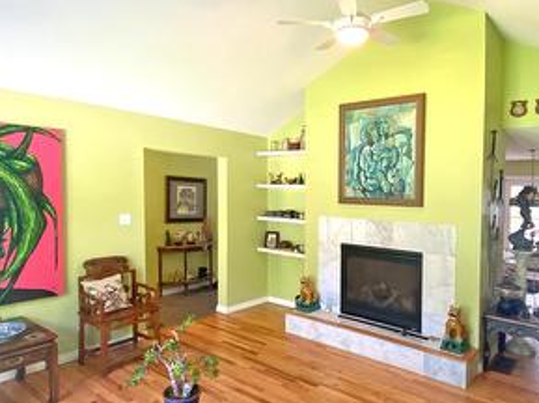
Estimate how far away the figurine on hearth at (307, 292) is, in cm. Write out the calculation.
Edge pixels: (307, 276), (307, 312)
True span: about 37.3 cm
Span in pixels = 312 - 276 = 36 px
Focal length: about 410 px
Distance from the camera = focal length * true span / span in pixels = 410 * 37.3 / 36 = 424.8 cm
